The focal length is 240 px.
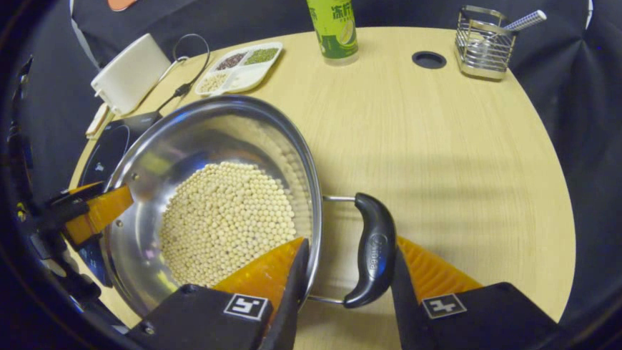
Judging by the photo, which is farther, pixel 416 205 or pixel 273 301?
pixel 416 205

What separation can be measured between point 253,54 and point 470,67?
398mm

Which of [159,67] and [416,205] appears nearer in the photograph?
[416,205]

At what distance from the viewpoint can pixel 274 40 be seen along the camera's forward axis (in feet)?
1.448

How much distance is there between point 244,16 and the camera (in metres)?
0.484

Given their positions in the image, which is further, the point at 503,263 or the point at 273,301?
the point at 503,263

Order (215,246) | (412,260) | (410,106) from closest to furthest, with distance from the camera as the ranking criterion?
(412,260)
(215,246)
(410,106)

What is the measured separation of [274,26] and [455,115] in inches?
22.00

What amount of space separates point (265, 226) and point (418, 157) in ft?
0.572

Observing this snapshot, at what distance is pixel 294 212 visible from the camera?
0.215 metres

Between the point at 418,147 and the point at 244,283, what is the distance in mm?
216

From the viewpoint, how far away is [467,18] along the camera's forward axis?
0.181 meters

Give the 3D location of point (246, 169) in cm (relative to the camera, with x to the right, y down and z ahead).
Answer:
(-7.3, -0.5, 25.2)

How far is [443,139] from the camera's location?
8.61 inches

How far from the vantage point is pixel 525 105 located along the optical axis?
7.92 inches

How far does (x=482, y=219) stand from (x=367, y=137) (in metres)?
0.160

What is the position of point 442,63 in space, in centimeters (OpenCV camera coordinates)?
(20.2, -19.7, 27.6)

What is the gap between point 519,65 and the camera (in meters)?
0.380

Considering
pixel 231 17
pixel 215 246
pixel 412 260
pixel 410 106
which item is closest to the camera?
pixel 412 260

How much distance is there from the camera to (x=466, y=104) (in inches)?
9.09

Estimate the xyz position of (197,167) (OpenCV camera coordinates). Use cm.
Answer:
(-14.4, -0.8, 26.5)

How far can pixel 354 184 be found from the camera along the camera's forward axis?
0.739 ft

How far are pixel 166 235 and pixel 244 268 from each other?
0.199m
